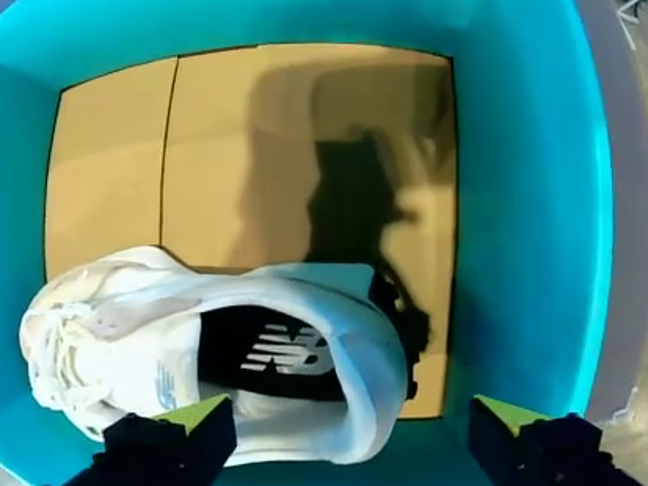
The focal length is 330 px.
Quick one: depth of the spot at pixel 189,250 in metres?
About 0.222 meters.

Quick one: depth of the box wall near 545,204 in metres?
About 0.108 meters.

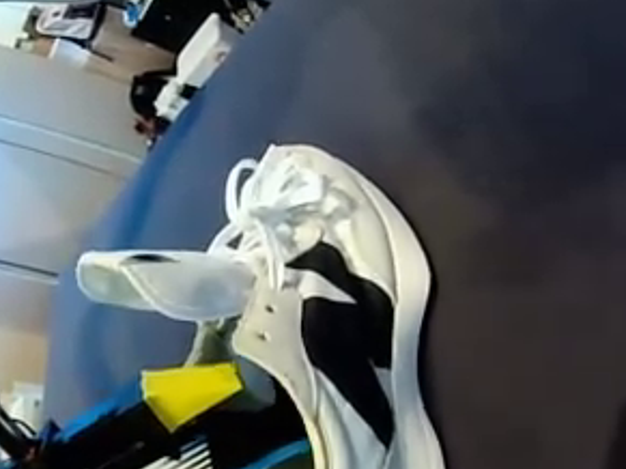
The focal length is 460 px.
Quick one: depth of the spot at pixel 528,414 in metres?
About 0.184 meters.

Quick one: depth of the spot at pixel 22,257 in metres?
About 1.985 meters.

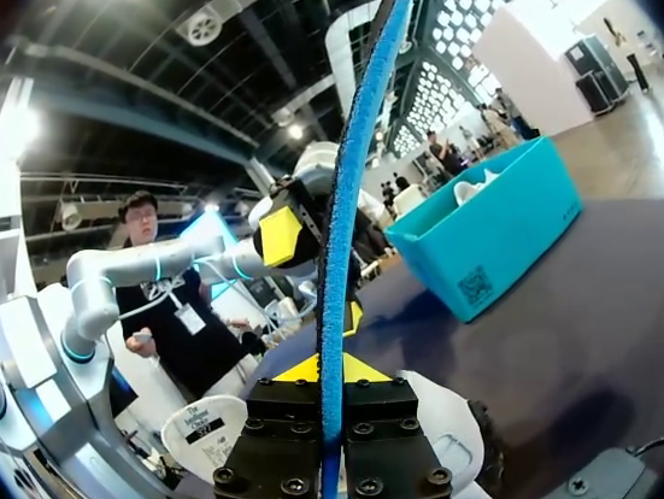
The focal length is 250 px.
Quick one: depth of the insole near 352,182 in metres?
About 0.065 meters.

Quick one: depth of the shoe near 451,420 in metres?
About 0.102 meters.

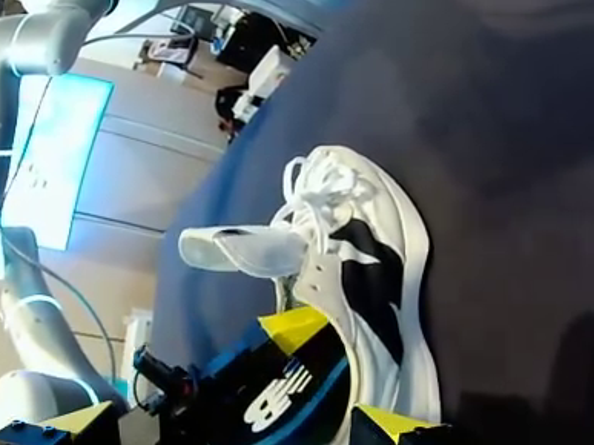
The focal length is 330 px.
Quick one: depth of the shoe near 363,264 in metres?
About 0.192 meters.

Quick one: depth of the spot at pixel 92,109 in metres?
About 1.541 meters.

